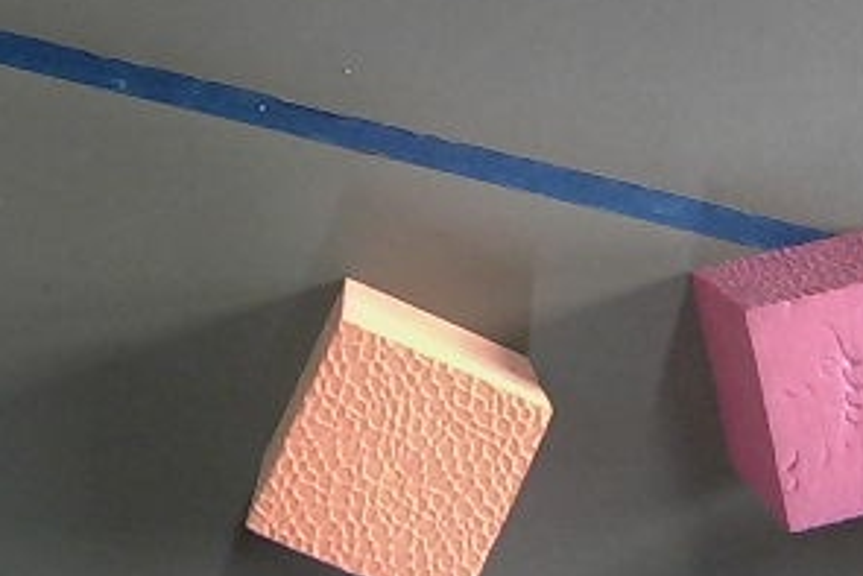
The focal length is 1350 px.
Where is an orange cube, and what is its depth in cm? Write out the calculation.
Position in the image: (413, 428)
Endpoints: (349, 570), (455, 330)
Size in pixels = sqrt((455 - 349)^2 + (570 - 330)^2) = 262 px
Real size: about 7.0 cm
Depth = focal length * real size / size in pixels = 1350 * 7.0 / 262 = 36.1 cm
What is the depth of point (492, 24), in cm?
40.1
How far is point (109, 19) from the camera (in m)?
0.395
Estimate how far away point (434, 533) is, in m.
0.346
